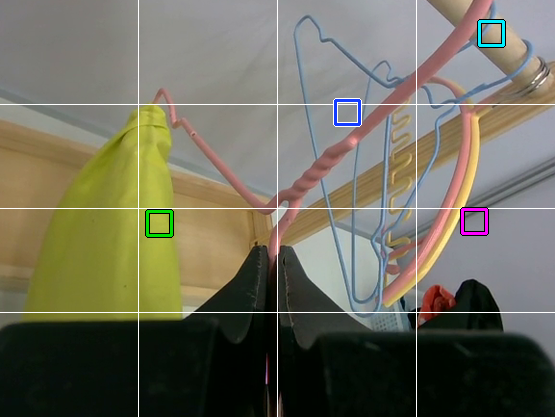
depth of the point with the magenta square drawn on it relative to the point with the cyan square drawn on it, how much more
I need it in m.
0.708 m, approximately.
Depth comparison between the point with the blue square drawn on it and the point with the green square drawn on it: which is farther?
The point with the blue square drawn on it, I'd say.
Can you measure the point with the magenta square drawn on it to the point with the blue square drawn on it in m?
Somewhere around 0.547 m.
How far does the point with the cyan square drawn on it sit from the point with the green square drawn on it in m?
Best guess: 0.316 m.
